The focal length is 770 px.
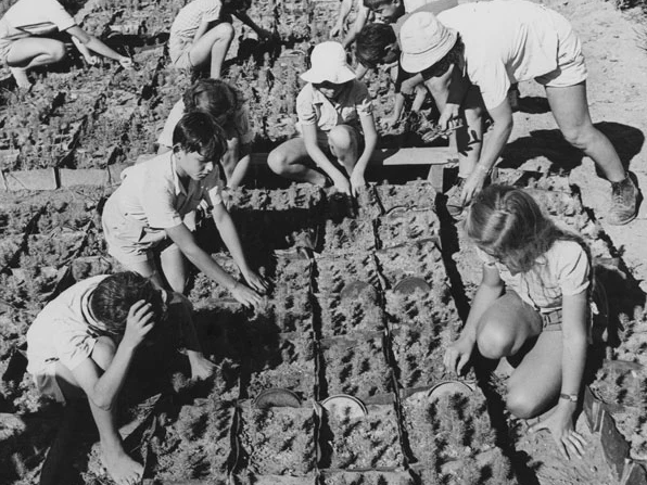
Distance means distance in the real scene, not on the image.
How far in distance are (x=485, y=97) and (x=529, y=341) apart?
125 centimetres

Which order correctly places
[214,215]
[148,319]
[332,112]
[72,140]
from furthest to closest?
[72,140], [332,112], [214,215], [148,319]

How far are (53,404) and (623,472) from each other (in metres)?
2.23

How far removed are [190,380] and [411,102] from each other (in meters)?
2.87

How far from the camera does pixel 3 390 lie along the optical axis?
3306mm

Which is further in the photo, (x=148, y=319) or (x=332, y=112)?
(x=332, y=112)

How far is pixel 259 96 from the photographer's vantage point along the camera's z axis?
5.88 m

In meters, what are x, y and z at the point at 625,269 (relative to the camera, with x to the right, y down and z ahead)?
(1.50, 0.13, 3.83)

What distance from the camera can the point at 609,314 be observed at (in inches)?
141

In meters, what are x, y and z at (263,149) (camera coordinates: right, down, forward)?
(-0.40, -0.62, 5.15)

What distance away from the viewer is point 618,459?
9.32 feet

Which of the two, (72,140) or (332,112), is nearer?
(332,112)

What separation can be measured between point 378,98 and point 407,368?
277 centimetres

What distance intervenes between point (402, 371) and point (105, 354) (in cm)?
126

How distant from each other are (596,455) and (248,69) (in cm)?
430

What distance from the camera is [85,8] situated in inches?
314

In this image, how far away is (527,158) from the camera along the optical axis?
4.91 metres

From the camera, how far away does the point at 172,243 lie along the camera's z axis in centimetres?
380

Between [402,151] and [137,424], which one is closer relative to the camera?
[137,424]

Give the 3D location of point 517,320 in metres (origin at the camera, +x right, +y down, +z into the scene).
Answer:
(0.78, 0.31, 3.10)

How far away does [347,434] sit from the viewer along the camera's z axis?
3092 mm

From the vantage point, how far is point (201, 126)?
3.18 metres

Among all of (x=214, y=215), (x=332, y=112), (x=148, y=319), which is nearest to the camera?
(x=148, y=319)
